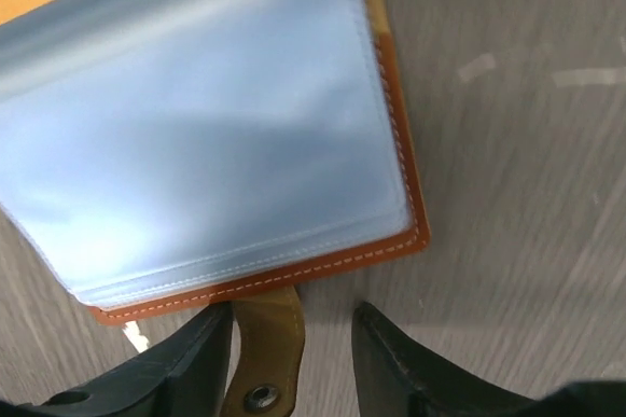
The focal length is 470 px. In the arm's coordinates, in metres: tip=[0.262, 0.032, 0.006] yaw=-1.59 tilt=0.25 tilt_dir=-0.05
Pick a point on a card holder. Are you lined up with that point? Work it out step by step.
Card holder: at (174, 123)
Where the gripper would land: (287, 310)
Gap right in the picture ≈ -0.023 m
Gap up in the picture ≈ 0.067 m
Picture right, in the arm's axes = (cos(yaw), sin(yaw)) = (cos(-1.59), sin(-1.59)) = (-0.019, -1.000)
Picture up, in the arm's axes = (-sin(yaw), cos(yaw)) = (1.000, -0.019)
Move = gap right × picture right + gap up × picture up = -0.023 × (-0.019, -1.000) + 0.067 × (1.000, -0.019) = (0.067, 0.022) m
Target = tip + move = (0.262, 0.032) + (0.067, 0.022) = (0.329, 0.054) m
Distance to move = √(0.067² + 0.022²) = 0.071 m
Lined up (within 0.02 m)? 0.071 ≥ 0.02, so no
